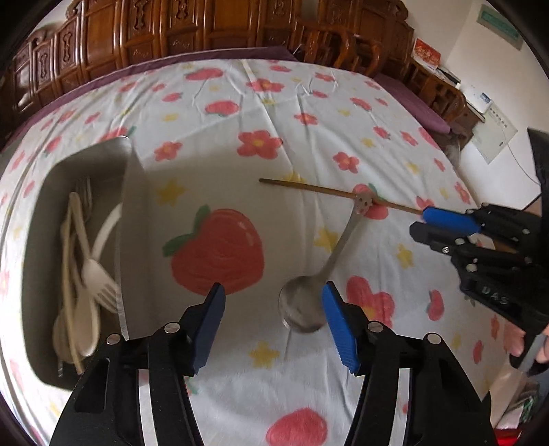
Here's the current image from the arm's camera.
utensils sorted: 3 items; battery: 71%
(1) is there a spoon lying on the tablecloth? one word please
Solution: yes
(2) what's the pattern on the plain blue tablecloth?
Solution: the tablecloth isn't plain blue, it's white with red strawberries and flowers and some yellow stars.
(3) What depth would a depth sensor at the camera report for the wooden chopstick near x=315, y=189?
Solution: 0.213 m.
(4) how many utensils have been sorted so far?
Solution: 3 items have been sorted so far.
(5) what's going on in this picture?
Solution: a black robot gripper is over a table with a strawberry and flower patterned cloth, where a spoon and a chopstick lie next to a grey bin of utensils, and another black robot gripper reaches in from the right.
(6) The grey tray near x=128, y=192 — depth?
Solution: 0.129 m.
